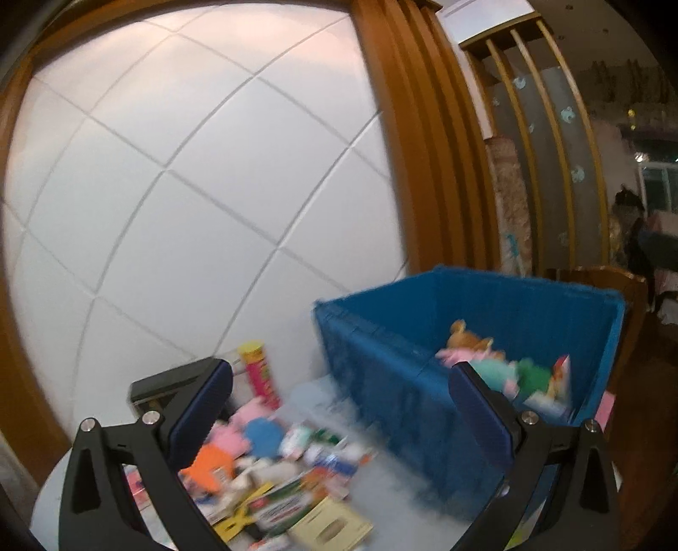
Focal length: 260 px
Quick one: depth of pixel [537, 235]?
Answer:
Approximately 1.157 meters.
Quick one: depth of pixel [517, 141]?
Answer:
Approximately 1.073 meters.
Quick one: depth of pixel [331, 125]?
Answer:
Approximately 0.761 meters.
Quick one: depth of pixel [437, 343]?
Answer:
Approximately 0.791 meters.
